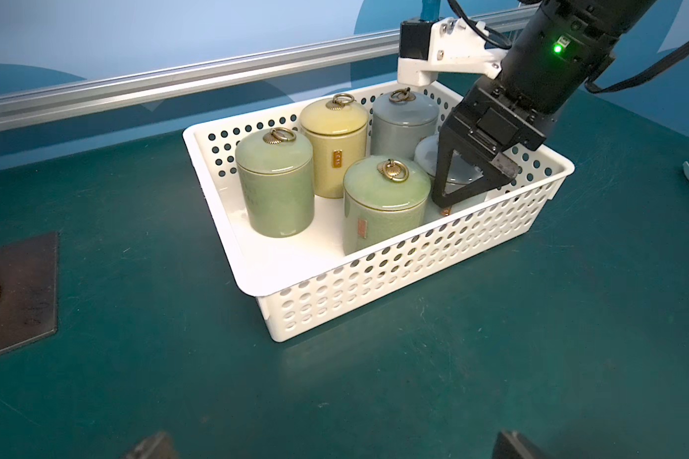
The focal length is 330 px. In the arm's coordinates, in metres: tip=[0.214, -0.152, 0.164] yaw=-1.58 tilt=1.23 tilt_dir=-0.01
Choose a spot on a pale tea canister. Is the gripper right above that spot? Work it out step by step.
Pale tea canister: pixel (425, 153)
Spot straight below the gripper: below the image
Gap right in the image ≈ 0.086 m
Gap up in the image ≈ 0.252 m
Image right, in the arm's axes = (cos(yaw), sin(yaw)) = (cos(-1.58), sin(-1.58)) = (-0.009, -1.000)
Image up, in the arm's axes = (-sin(yaw), cos(yaw)) = (1.000, -0.009)
Move = gap right × image right + gap up × image up = 0.086 × (-0.009, -1.000) + 0.252 × (1.000, -0.009) = (0.251, -0.088) m
Goal = tip + move = (0.214, -0.152) + (0.251, -0.088) = (0.465, -0.240) m
Distance to move = √(0.251² + (-0.088)²) = 0.266 m
Lined up (within 0.02 m)? 0.266 ≥ 0.02, so no
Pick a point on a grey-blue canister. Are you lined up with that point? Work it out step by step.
Grey-blue canister: pixel (404, 126)
Spot straight below the gripper: below the image
Gap right in the image ≈ 0.077 m
Gap up in the image ≈ 0.326 m
Image right, in the arm's axes = (cos(yaw), sin(yaw)) = (cos(-1.58), sin(-1.58)) = (-0.009, -1.000)
Image up, in the arm's axes = (-sin(yaw), cos(yaw)) = (1.000, -0.009)
Move = gap right × image right + gap up × image up = 0.077 × (-0.009, -1.000) + 0.326 × (1.000, -0.009) = (0.325, -0.080) m
Goal = tip + move = (0.214, -0.152) + (0.325, -0.080) = (0.539, -0.232) m
Distance to move = √(0.325² + (-0.080)²) = 0.335 m
Lined up (within 0.02 m)? 0.335 ≥ 0.02, so no
